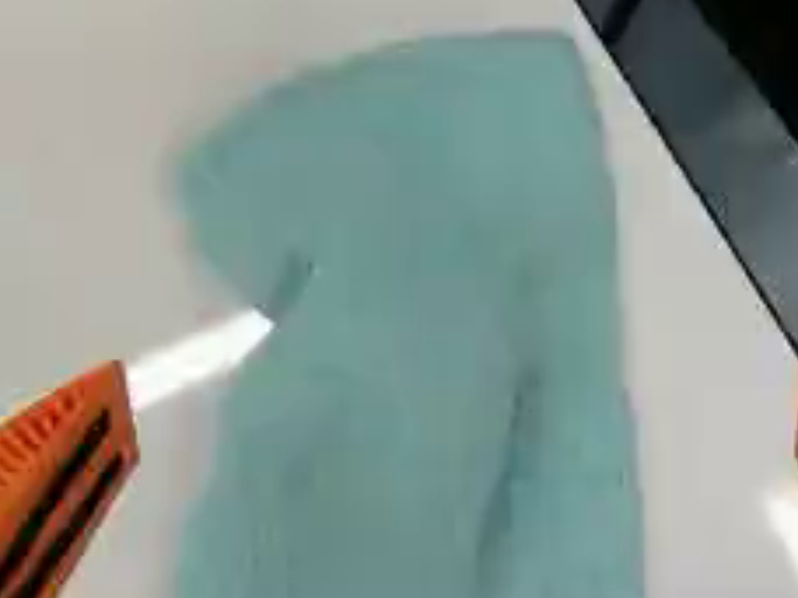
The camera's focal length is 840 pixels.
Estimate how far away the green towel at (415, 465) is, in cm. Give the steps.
Physical span ~ 13.8 cm
Opposite edges: (217, 449), (635, 483)
Apparent span = sqrt((635 - 217)**2 + (483 - 449)**2) = 419 px
Depth = focal length * physical span / apparent span = 840 * 13.8 / 419 = 27.7 cm
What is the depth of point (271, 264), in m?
0.302
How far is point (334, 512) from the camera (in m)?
0.268
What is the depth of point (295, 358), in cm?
28.6
